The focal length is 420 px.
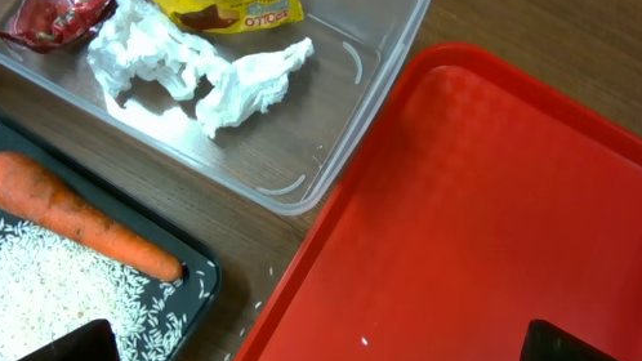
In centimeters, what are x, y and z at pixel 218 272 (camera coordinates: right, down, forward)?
(-7.3, 6.6, 29.8)

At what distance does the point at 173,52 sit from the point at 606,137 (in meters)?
0.352

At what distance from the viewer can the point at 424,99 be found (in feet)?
1.142

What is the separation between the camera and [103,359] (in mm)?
89

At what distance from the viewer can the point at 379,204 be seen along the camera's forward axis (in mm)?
325

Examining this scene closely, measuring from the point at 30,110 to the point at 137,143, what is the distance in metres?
0.088

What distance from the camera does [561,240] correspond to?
32.7cm

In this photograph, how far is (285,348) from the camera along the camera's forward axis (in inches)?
11.63

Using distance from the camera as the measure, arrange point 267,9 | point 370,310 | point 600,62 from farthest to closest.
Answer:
1. point 600,62
2. point 267,9
3. point 370,310

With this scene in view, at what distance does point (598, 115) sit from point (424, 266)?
0.628ft

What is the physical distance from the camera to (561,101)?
0.342m

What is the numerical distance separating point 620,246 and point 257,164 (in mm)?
297

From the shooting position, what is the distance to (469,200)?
0.330 metres

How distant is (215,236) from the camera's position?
313 millimetres

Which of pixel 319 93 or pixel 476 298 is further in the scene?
pixel 319 93

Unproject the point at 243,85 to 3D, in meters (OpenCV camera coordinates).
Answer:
(-0.057, -0.069, 0.307)

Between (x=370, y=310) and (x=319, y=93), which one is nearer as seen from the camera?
(x=370, y=310)

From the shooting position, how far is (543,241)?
1.070 ft

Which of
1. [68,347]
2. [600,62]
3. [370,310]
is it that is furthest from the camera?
[600,62]

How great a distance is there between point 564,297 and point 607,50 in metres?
0.225

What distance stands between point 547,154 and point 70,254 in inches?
14.89

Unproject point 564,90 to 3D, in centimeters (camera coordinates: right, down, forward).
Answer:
(21.1, -7.8, 36.2)

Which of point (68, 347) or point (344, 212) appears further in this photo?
point (344, 212)
